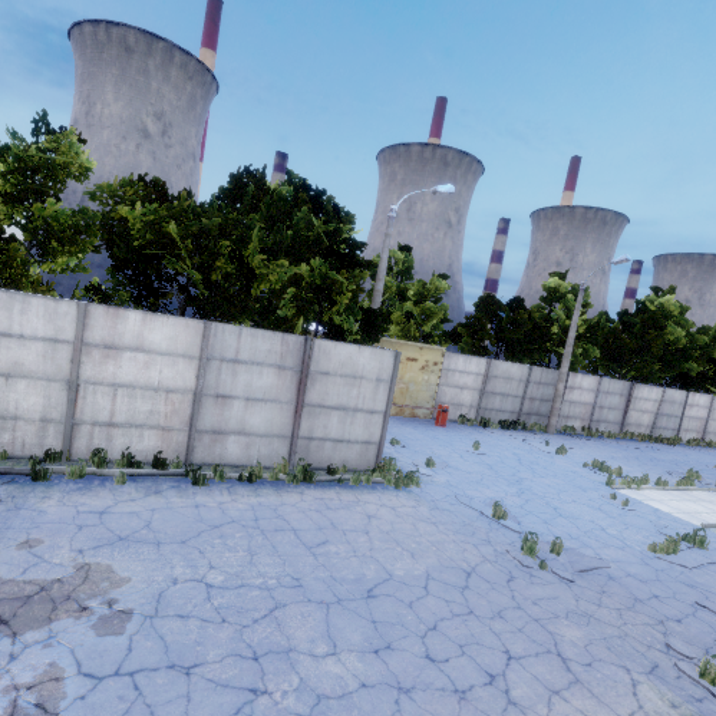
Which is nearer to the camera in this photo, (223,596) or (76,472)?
(223,596)

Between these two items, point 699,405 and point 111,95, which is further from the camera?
point 111,95

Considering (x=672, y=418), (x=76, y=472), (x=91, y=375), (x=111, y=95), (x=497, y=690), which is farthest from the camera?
(x=111, y=95)

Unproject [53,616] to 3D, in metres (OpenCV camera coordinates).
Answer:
(-3.87, 3.30, 5.61)

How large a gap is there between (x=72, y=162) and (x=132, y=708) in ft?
37.6

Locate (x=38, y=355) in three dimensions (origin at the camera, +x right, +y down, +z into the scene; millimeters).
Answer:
(-7099, -44, 9930)

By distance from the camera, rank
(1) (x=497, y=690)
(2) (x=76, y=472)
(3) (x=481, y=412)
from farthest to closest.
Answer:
1. (3) (x=481, y=412)
2. (2) (x=76, y=472)
3. (1) (x=497, y=690)

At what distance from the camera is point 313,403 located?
504 inches

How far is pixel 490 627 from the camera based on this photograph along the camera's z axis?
7.16m

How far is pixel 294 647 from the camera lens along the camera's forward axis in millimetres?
5893

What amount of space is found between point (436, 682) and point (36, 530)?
22.1 ft

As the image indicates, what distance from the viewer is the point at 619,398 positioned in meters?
30.8

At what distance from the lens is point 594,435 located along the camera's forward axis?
95.3 feet

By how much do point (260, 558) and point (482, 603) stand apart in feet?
12.8

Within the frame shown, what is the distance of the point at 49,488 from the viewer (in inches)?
353

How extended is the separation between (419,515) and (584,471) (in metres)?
11.3

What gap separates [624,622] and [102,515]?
9.58 m

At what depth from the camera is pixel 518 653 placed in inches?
263

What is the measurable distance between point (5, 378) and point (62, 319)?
1.74m

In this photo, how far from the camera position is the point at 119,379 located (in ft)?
35.1

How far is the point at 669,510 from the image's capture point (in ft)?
51.6

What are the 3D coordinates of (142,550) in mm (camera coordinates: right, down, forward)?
(-3594, 3222, 7443)

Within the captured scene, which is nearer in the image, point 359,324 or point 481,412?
point 359,324
